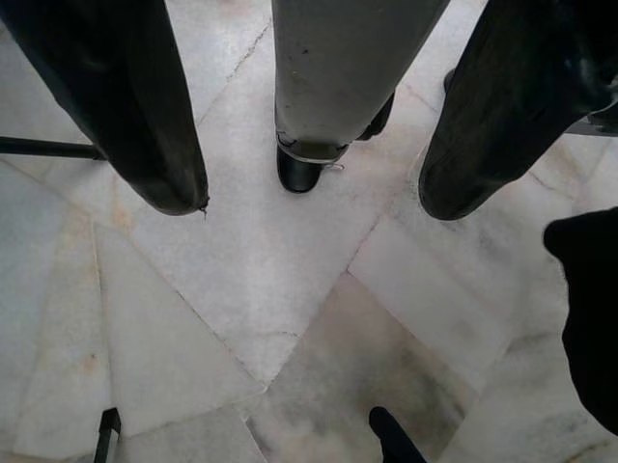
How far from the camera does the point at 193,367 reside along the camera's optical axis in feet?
1.946

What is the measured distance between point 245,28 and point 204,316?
1.528ft

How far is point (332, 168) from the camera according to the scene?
61.4 centimetres

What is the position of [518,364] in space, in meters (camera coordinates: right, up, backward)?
(0.353, -0.215, -0.626)

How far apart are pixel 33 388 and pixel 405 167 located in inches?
26.57

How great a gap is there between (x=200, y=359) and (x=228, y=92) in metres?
0.424

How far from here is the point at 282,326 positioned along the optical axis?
1.978ft

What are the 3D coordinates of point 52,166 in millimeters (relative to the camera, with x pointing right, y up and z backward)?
(-397, 108, -597)

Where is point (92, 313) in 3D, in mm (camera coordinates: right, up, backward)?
(-331, -121, -589)

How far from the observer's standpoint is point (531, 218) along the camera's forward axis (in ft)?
2.076

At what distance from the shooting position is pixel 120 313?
59.1 cm

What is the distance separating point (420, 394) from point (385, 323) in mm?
130

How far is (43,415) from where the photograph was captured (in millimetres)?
580

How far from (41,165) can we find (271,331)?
445mm

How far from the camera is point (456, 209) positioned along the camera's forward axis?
0.097 m

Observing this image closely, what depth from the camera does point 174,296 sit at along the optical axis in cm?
59.6

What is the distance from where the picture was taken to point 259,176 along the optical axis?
1.996ft

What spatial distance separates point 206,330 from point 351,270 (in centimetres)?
24.6
